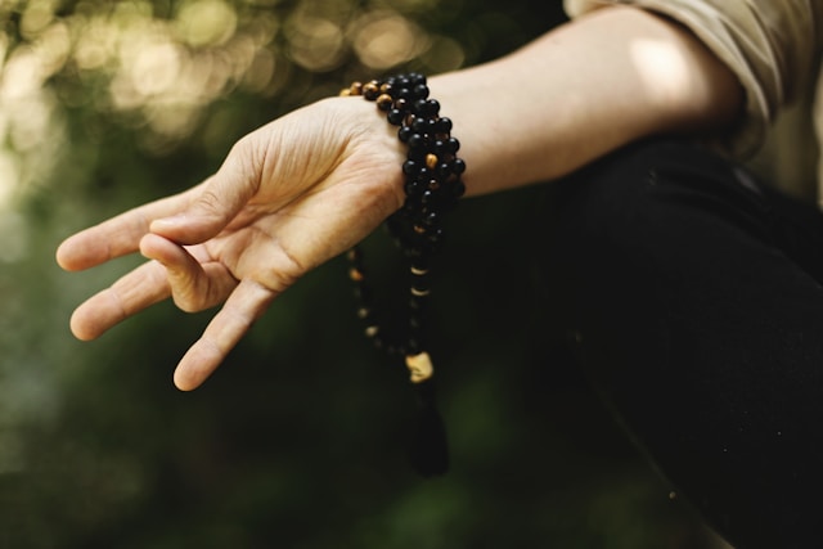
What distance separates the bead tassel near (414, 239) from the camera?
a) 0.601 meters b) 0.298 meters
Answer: a) 0.601 meters
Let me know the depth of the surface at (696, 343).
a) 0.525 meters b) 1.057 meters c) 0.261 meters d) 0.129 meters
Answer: a) 0.525 meters
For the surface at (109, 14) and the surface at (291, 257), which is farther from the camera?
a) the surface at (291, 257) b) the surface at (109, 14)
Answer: b) the surface at (109, 14)
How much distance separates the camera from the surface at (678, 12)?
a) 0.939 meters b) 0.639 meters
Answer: b) 0.639 meters
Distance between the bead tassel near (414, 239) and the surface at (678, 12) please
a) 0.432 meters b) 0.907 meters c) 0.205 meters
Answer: c) 0.205 meters
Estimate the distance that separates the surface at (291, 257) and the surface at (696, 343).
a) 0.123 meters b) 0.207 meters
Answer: b) 0.207 meters
